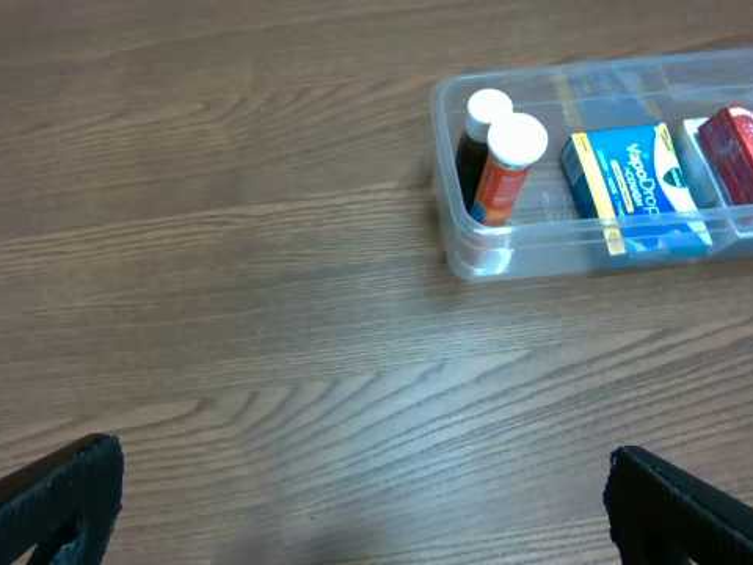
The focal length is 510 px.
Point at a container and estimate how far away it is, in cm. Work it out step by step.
Position in the image: (582, 96)
Endpoints: (643, 59), (661, 264)
Size in the image = sqrt((661 - 643)^2 + (264 - 59)^2) = 206 px
Actual size: about 15.1 cm
Depth = focal length * actual size / size in the image = 510 * 15.1 / 206 = 37.4 cm
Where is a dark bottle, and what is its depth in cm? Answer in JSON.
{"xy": [491, 104], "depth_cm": 33.3}
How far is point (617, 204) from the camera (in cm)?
39.5
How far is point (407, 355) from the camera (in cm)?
38.7
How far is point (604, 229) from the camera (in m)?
0.328
